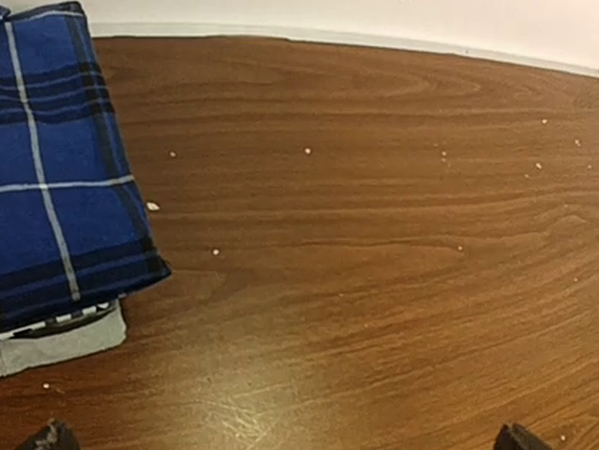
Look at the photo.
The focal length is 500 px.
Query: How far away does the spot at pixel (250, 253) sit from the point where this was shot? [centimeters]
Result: It's 34.7 centimeters away.
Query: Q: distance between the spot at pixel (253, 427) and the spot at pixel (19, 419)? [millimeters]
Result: roughly 142 millimeters
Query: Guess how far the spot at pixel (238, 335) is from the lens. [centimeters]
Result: Depth: 31.7 centimeters.
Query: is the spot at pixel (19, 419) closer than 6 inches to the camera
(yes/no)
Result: no
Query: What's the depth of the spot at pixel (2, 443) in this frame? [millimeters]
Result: Approximately 234 millimeters.
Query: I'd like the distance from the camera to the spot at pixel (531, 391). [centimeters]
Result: It's roughly 37.1 centimeters from the lens.
